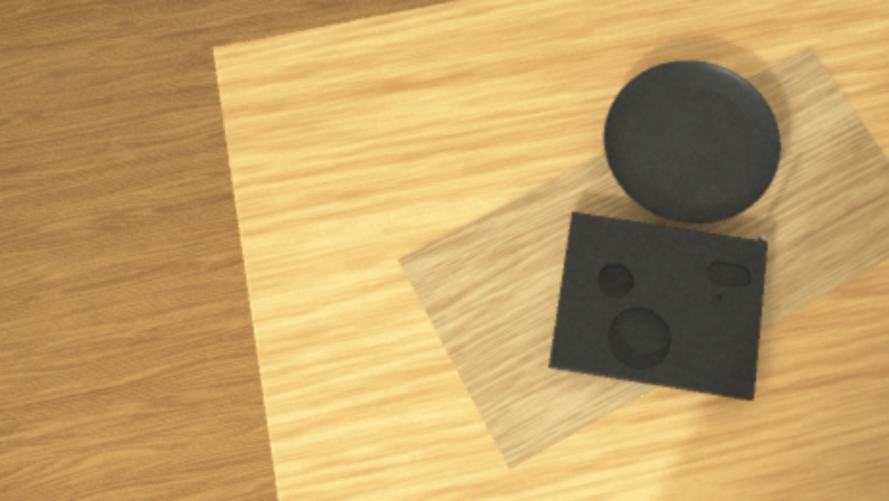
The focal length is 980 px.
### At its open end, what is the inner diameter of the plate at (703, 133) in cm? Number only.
16.1

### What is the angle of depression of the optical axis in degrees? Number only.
73

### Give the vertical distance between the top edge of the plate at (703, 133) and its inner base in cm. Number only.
1.1

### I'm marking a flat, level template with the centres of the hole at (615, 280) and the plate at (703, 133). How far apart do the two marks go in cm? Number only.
15.2

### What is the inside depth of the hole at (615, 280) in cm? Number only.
1.0

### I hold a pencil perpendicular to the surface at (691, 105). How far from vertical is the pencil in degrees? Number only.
0

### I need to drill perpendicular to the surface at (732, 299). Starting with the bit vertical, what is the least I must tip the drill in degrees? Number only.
1

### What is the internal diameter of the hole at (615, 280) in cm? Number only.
3.2

